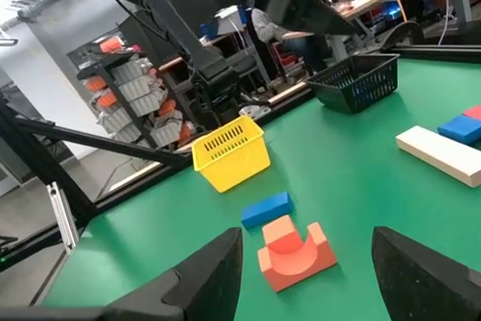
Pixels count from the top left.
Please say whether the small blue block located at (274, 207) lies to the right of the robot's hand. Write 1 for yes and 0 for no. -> 0
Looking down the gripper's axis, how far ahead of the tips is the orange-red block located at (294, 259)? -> approx. 6.0 in
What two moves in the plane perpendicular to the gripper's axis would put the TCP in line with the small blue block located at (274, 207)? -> left: 0.4 in, down: 4.1 in
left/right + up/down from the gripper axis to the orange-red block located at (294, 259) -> right: 0.3 in, down: 4.3 in
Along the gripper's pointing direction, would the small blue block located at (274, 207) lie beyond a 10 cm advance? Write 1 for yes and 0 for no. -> 1
